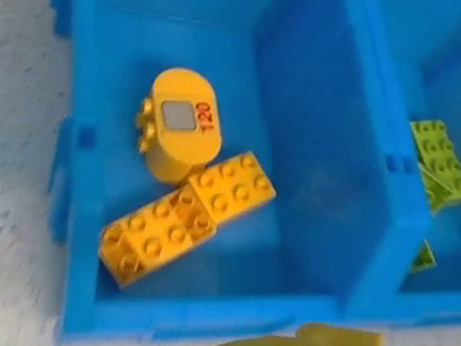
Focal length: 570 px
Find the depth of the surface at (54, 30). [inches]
14.4 in

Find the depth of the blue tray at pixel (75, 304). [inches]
9.1 in

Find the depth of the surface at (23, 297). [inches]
11.5 in

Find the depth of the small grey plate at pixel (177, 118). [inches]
13.0 in

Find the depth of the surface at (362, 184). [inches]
11.1 in

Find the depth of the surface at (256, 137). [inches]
15.1 in

